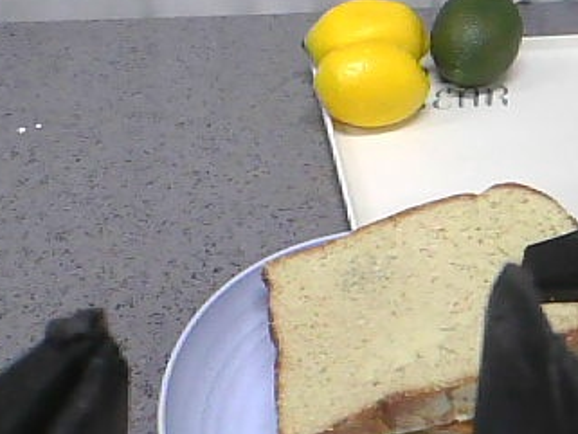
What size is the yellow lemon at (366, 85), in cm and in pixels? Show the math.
True span ≈ 7.4 cm
Edges: (318, 96), (425, 73)
Apparent span = √((425 - 318)² + (96 - 73)²) = 109 px
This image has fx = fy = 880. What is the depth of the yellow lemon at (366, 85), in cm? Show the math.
Depth = focal length · true span / apparent span = 880 · 7.4 / 109 = 59.7 cm
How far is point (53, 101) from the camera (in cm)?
64.4
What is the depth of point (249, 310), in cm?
42.9
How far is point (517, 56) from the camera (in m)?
0.703
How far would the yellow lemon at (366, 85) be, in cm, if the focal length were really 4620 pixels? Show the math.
Depth = focal length · true span / apparent span = 4620 · 7.4 / 109 = 313.7 cm
